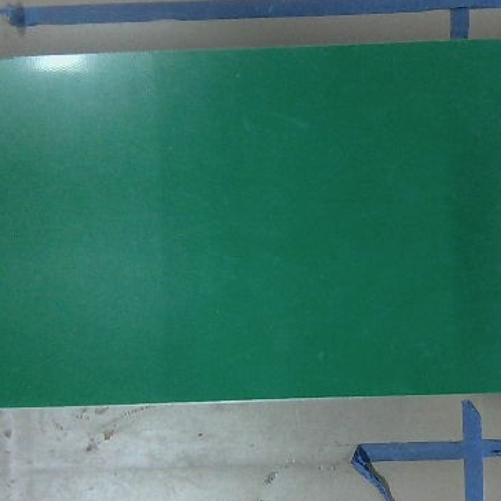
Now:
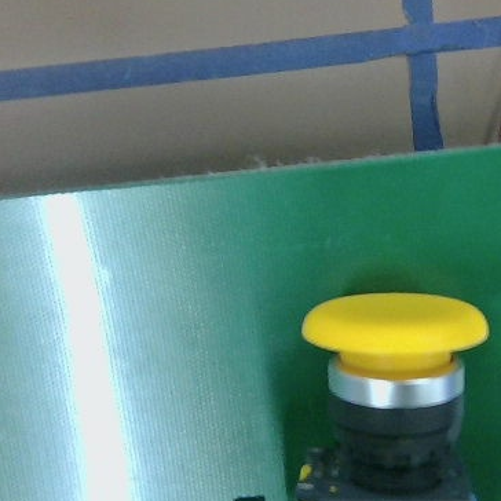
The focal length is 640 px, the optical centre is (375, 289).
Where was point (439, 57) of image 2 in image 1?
[471, 12]
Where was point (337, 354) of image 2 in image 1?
moved
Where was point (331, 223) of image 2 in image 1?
[408, 76]
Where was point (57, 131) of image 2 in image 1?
[220, 42]
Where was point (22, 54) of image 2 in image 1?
out of view
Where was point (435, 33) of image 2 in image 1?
out of view
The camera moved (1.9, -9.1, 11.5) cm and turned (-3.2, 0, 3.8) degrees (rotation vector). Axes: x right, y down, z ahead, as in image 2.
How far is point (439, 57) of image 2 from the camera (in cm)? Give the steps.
Match in image 1: (471, 12)
Lens distortion: small
Corrected for the turn = (471, 12) rotated by (3.2, 0, -3.8) degrees = (453, -38)
Disparity in y = -38 − 57 = -95 px
Pixels from centre = -38 − 289 = -327 px
Depth = (focal length × move down − pixels from centre × move ahead) / disparity = (640 × (-9.1) − (-327) × 11.5) / (-95) = (-5824 − (-3760.5)) / (-95) = -2063.5 / (-95) = 21.7 cm
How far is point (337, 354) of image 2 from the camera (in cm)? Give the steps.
Match in image 1: it moved, so can't triangulate
Estimated depth ≈ 14.7 cm
